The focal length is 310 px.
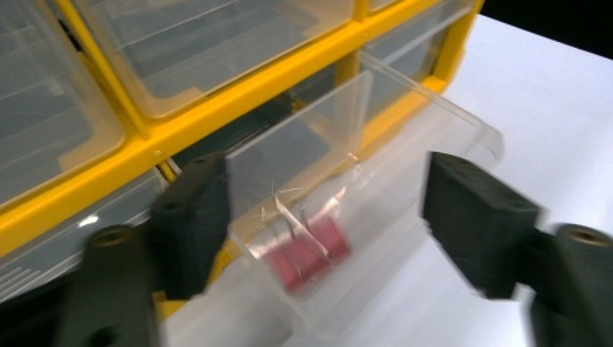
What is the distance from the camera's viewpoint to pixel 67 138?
0.330 feet

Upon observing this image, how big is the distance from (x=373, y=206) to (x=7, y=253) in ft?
0.658

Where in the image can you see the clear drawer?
(340,188)

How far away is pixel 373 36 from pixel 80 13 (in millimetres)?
137

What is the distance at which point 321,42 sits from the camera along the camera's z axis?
156 mm

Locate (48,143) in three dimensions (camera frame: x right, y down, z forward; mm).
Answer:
(-81, -9, 98)

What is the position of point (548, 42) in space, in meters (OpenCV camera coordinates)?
(0.282, -0.153, 0.363)

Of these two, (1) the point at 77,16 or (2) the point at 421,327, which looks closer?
(1) the point at 77,16

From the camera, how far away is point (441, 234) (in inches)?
3.63

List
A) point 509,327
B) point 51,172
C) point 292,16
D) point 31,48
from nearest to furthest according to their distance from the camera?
point 31,48, point 51,172, point 292,16, point 509,327

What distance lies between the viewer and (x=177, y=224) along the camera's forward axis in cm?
7.1

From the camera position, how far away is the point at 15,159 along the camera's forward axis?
0.094 meters

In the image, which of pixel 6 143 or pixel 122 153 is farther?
pixel 122 153

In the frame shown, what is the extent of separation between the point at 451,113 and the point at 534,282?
0.099 m

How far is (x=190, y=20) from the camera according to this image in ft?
0.353

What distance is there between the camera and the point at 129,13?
93mm

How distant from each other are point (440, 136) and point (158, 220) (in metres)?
0.260

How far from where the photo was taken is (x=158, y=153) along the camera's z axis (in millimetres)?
122
